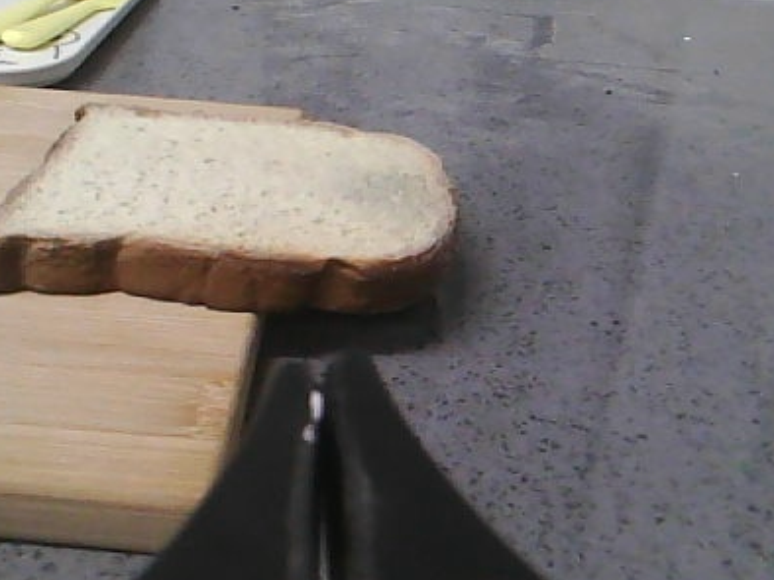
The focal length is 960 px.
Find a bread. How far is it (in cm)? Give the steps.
Pixel: (232, 211)
Endpoints: (11, 193), (455, 225)
Apparent size = √((455 - 11)² + (225 - 193)²) = 445 px
True size ≈ 13.6 cm
Distance = focal length × true size / apparent size = 960 × 13.6 / 445 = 29.3 cm
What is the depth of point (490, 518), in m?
0.228
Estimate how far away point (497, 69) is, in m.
0.553
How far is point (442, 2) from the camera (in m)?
0.688
